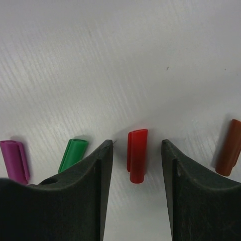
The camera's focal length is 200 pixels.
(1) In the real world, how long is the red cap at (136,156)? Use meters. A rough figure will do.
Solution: 0.04
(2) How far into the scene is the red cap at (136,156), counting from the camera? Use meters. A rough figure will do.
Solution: 0.15
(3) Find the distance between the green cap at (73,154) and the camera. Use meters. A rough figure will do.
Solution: 0.15
